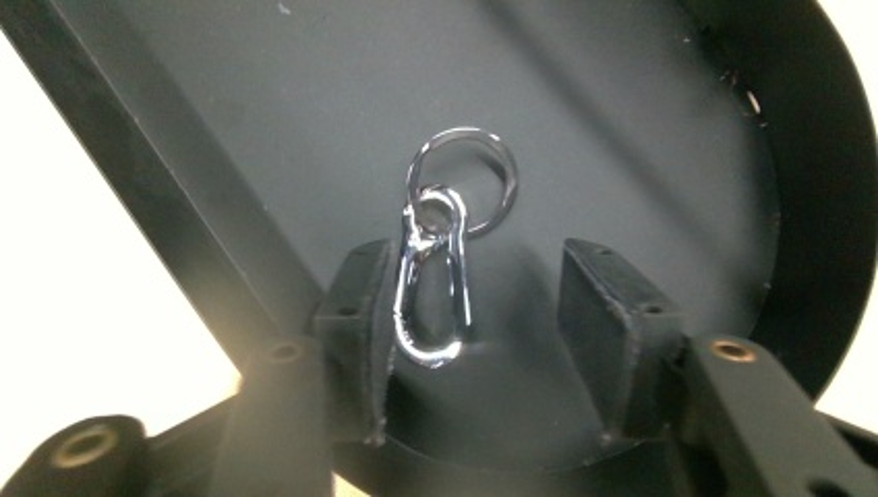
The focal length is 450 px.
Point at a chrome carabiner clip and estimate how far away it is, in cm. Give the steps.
Location: (425, 243)
Edge pixels: (432, 187), (432, 367)
Apparent size = 367 - 187 = 180 px
True size: about 5.2 cm
Distance from the camera = focal length * true size / apparent size = 450 * 5.2 / 180 = 13.0 cm
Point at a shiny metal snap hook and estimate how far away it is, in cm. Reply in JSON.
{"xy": [504, 168], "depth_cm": 13.0}
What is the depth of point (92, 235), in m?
0.13
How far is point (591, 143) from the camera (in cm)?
13.0
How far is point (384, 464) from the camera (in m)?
0.10
